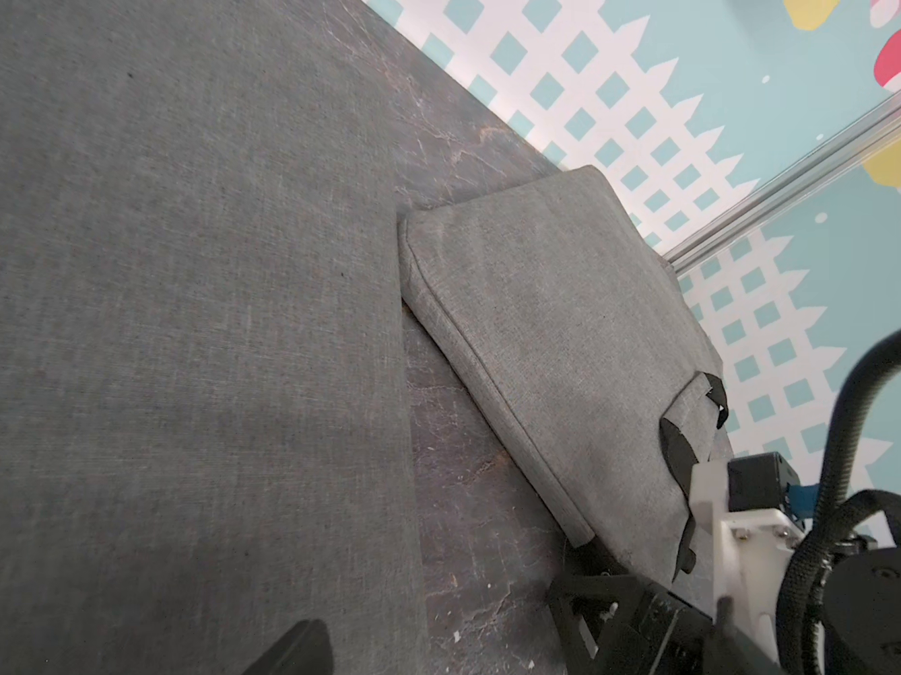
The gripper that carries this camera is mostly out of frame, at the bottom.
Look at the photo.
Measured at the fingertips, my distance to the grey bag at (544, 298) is 0.283 m.
